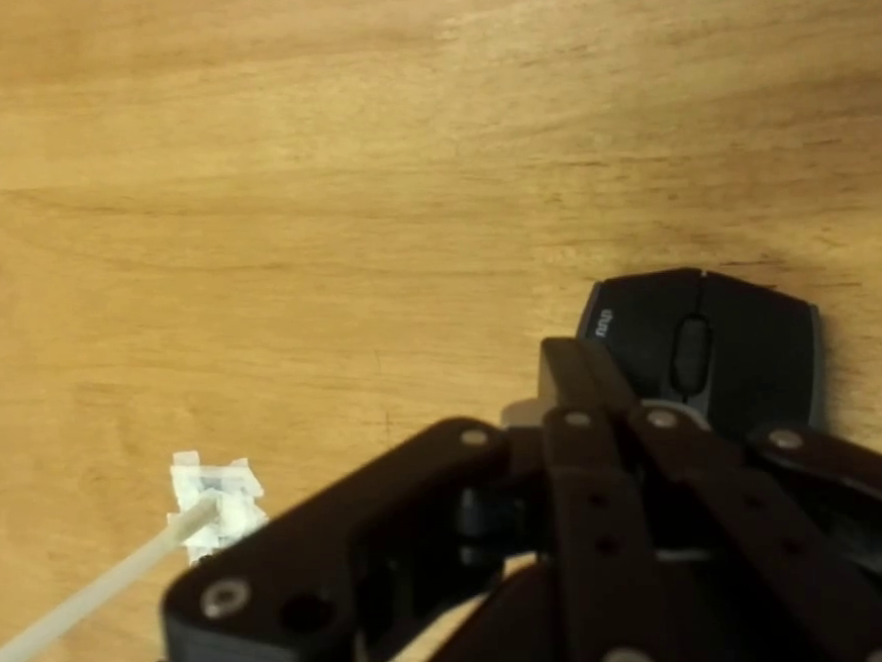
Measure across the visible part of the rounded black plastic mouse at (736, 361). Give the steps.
True span ≈ 6.2 cm
Endpoints: (583, 313), (826, 389)
Span in the image = sqrt((826 - 583)^2 + (389 - 313)^2) = 255 px
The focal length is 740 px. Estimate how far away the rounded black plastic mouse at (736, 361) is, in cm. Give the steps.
Depth = focal length * true span / span in the image = 740 * 6.2 / 255 = 18.0 cm
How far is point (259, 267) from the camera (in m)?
0.257
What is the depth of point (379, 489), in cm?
10.6
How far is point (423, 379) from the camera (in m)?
0.237
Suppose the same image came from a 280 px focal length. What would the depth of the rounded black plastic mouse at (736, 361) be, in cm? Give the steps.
Depth = focal length * true span / span in the image = 280 * 6.2 / 255 = 6.8 cm
